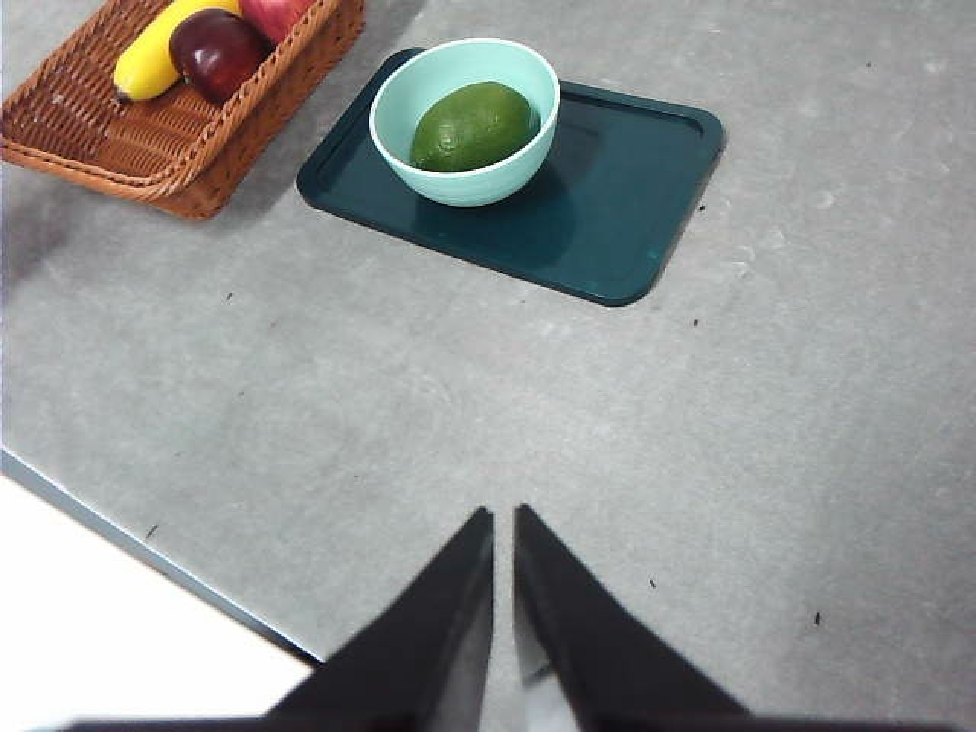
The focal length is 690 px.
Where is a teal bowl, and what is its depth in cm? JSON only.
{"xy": [459, 186], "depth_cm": 41.4}
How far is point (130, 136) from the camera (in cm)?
54.1
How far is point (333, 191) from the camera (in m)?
0.491
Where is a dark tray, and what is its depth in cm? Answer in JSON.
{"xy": [641, 183], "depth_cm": 45.2}
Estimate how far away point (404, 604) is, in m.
0.087
